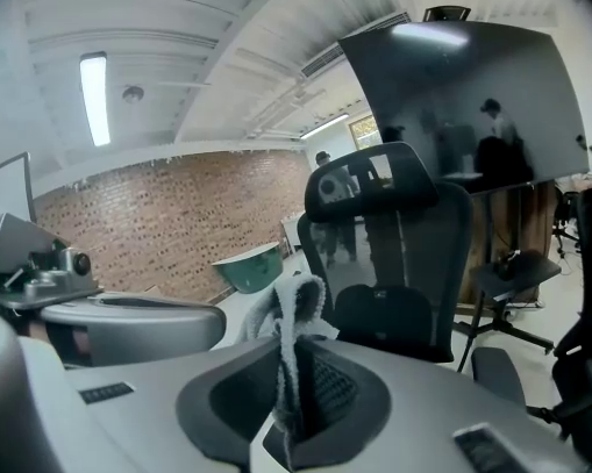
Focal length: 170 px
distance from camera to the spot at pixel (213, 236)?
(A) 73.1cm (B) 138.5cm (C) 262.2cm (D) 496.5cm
(C) 262.2cm
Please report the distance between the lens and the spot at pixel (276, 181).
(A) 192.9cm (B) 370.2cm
(B) 370.2cm
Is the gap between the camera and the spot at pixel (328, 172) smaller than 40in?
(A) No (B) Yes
(B) Yes
